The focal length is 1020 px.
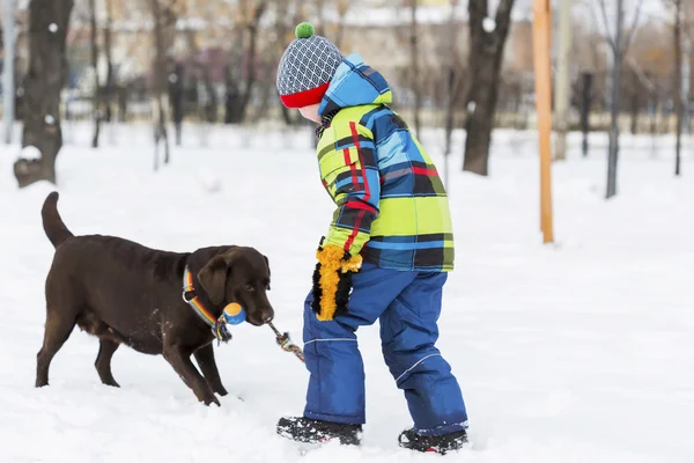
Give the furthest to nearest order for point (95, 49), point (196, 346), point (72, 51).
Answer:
1. point (72, 51)
2. point (95, 49)
3. point (196, 346)

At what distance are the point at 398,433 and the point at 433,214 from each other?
3.31ft

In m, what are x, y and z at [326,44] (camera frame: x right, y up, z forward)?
(-0.08, 0.71, 3.85)

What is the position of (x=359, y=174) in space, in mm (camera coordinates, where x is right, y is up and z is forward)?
(43, 202, 3590)

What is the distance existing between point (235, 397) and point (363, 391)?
3.55 feet

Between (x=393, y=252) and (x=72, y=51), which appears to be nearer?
(x=393, y=252)

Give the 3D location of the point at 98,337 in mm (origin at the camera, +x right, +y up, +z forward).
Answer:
(-1213, -518, 4977)

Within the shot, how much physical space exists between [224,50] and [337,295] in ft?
128

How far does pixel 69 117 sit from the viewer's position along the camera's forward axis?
26969mm

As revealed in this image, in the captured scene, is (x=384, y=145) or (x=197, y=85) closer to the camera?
(x=384, y=145)

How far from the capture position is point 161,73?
18.3 meters

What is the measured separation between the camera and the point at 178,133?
914 inches

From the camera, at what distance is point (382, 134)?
371cm

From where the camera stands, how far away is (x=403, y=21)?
34.8 metres

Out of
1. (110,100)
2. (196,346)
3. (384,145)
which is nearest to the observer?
(384,145)

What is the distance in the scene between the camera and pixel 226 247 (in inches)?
177

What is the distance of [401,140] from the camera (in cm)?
374

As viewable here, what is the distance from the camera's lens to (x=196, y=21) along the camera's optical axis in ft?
134

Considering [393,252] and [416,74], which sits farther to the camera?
[416,74]

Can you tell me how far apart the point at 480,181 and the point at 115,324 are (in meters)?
10.7

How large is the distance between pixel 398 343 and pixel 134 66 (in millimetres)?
42522

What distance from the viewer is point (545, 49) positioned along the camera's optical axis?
1012 cm

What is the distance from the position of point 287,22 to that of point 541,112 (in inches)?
986
